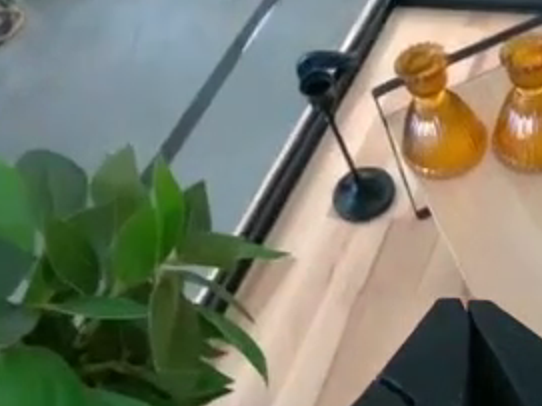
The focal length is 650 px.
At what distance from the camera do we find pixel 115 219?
25.3 cm

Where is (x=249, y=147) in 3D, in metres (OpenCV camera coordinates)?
(-0.059, -0.181, 2.167)

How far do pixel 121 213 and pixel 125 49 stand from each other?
2.66 m

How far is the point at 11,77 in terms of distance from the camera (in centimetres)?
295.3

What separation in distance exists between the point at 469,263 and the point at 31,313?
11.93 inches

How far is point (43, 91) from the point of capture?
280.7 centimetres

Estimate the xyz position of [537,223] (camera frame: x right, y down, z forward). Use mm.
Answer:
(188, 14, 433)

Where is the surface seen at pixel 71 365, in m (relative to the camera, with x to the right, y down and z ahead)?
(-0.062, 0.052, 0.225)

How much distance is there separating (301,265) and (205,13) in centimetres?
223.4

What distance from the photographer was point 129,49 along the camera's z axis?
9.092 ft

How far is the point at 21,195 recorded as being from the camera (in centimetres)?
26.0

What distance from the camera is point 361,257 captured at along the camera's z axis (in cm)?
65.4

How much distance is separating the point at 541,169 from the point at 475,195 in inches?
2.08

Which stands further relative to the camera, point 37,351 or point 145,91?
point 145,91

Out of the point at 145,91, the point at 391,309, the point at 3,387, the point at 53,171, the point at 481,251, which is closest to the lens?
the point at 3,387

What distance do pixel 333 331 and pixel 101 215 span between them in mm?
407

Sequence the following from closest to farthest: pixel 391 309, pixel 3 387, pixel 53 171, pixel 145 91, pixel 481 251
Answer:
1. pixel 3 387
2. pixel 53 171
3. pixel 481 251
4. pixel 391 309
5. pixel 145 91

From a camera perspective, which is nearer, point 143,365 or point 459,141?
point 143,365

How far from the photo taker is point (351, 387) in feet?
1.89

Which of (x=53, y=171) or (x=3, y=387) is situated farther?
(x=53, y=171)

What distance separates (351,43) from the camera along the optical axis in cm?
83.3

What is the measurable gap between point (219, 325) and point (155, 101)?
2333 mm

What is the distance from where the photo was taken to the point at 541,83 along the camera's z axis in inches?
16.58
